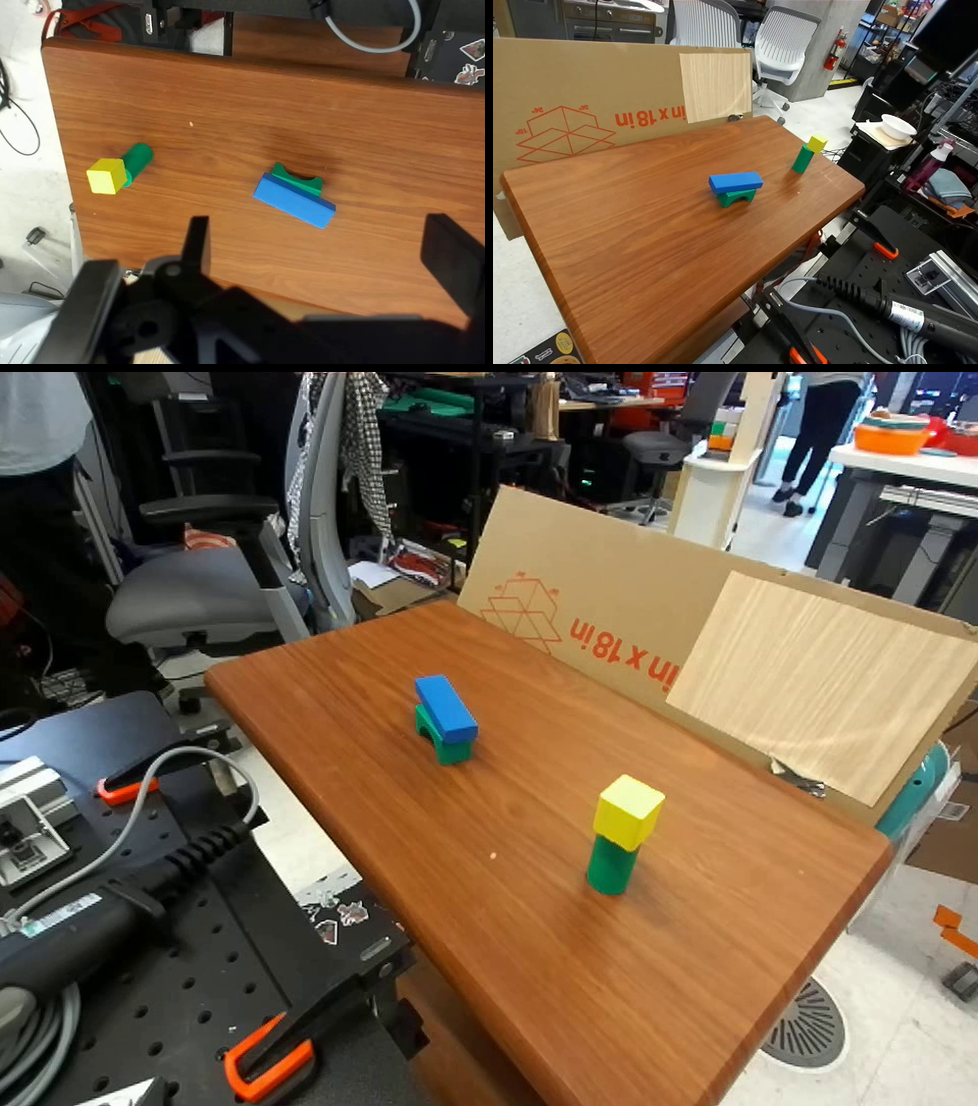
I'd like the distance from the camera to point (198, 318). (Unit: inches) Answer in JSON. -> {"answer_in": 3.7}
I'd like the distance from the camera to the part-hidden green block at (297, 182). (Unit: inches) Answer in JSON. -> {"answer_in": 17.5}
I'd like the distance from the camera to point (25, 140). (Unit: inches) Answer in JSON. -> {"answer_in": 59.5}
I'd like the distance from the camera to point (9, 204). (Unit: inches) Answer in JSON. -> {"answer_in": 67.6}
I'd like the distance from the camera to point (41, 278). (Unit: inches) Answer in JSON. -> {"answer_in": 76.0}
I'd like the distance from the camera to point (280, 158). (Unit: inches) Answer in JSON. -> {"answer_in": 18.5}
